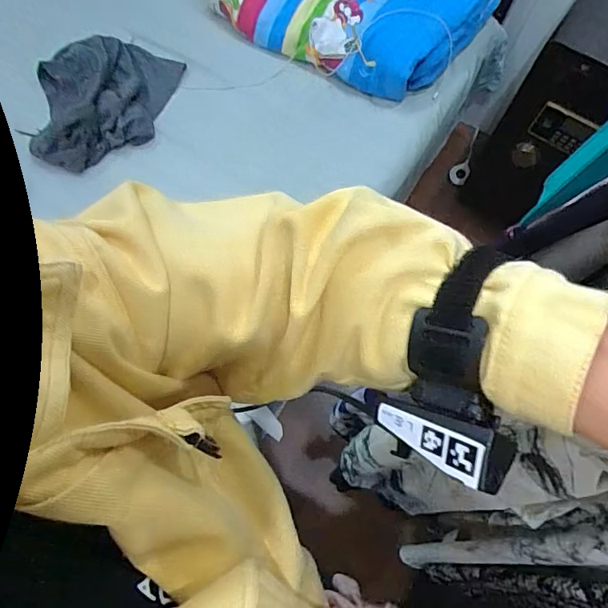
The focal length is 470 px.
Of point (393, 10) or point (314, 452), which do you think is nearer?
point (393, 10)

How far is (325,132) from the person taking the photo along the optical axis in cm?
153.8

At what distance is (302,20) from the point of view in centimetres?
132.1

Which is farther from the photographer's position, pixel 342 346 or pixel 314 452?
pixel 314 452

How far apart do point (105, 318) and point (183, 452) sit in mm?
87

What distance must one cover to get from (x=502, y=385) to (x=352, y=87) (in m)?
1.397

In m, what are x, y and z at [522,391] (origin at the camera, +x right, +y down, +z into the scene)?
(0.095, 0.038, 0.203)

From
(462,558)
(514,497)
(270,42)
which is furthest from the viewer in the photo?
(270,42)

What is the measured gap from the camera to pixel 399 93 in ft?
4.526

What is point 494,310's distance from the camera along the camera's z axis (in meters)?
0.213

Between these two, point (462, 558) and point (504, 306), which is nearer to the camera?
point (504, 306)

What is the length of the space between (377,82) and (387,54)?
0.277 ft

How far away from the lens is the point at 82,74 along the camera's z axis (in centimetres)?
134.9

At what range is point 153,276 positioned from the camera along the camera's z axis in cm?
24.4

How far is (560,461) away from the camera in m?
0.303

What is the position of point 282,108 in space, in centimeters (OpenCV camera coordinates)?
(-7.1, -63.0, 150.2)

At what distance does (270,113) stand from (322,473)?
117.7cm

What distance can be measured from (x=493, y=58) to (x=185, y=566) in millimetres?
1909

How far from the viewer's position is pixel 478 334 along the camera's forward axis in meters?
0.218

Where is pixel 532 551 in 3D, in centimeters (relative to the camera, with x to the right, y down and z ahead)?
(19.4, 21.0, 39.6)

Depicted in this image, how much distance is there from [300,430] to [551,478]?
126.3 cm

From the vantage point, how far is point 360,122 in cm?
147.9

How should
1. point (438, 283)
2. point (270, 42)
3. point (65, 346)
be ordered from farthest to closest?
point (270, 42), point (438, 283), point (65, 346)
